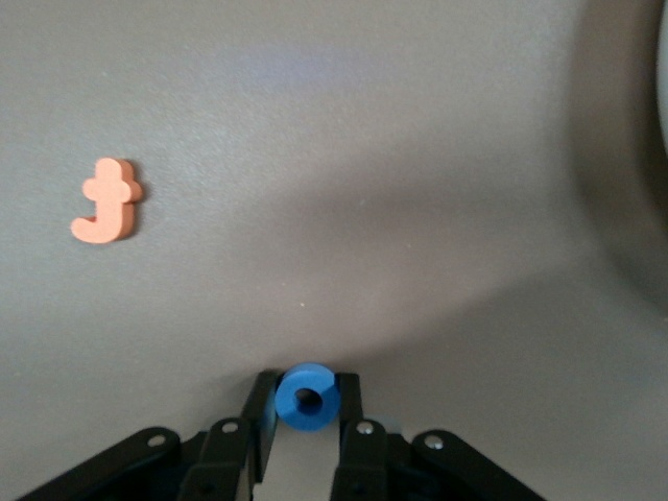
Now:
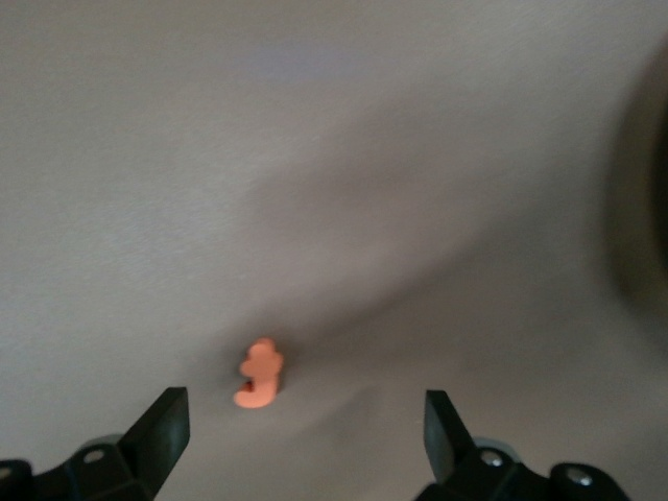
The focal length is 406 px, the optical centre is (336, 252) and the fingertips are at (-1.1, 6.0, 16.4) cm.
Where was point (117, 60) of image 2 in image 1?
out of view
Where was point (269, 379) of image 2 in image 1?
[116, 208]
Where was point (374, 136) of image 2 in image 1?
out of view
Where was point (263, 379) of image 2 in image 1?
[108, 206]
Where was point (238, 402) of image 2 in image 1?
[75, 233]
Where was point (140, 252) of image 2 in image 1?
out of view
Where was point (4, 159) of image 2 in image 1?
out of view
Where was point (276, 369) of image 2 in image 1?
[126, 197]
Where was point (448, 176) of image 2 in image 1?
out of view
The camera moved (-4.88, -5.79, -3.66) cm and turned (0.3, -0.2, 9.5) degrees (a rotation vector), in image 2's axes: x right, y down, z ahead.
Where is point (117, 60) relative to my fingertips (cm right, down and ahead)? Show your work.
In image 1: out of view, so can't triangulate
Depth by eye ≈ 16.8 cm
Right of the camera ≈ -9.2 cm
Down from the camera ≈ -8.1 cm
From the fingertips = (right, down, depth) − fingertips = (-9.2, -8.1, 16.8) − (-1.1, 6.0, 16.4) = (-8.1, -14.1, 0.4) cm
Is that point where the fingertips would close? no
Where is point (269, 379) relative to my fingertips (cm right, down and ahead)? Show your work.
In image 1: (116, 208)
Lens distortion: small
Corrected for the turn = (116, 208) rotated by (-0.3, 0.2, -9.5) degrees = (114, 247)
Parallax in x = 114 − 269 = -155 px
Pixels from centre = 114 − 336 = -222 px
Depth = (focal length × move right − pixels from centre × move ahead) / parallax = (406 × (-4.88) − (-222) × (-3.66)) / (-155) = (-1981.28 − 812.52) / (-155) = -2793.8 / (-155) = 18.0 cm
Right of the camera = (x − centre x) × depth / focal length = (269 − 336) × 18.0 / 406 = -3.0 cm
Down from the camera = (y − centre y) × depth / focal length = (379 − 252) × 18.0 / 406 = 5.6 cm
From the fingertips = (right, down, depth) − fingertips = (-3.0, 5.6, 18.0) − (-1.1, 6.0, 16.4) = (-1.9, -0.4, 1.6) cm
Is that point where the fingertips would close? no
